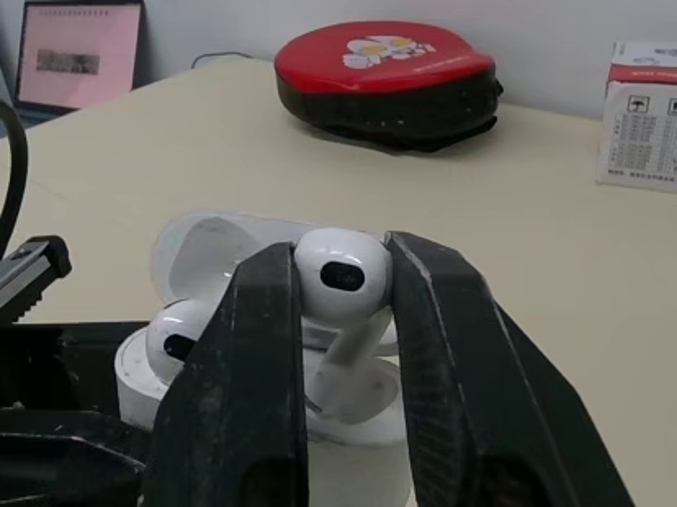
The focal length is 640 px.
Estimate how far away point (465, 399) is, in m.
0.063
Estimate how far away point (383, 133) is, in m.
0.604
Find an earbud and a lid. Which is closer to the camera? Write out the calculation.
Earbud: at (174, 332), depth ≈ 10.8 cm
Lid: at (358, 54), depth ≈ 66.2 cm
Compare the depths: 10.8 < 66.2
Closer to the camera: earbud
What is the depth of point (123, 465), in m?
0.103
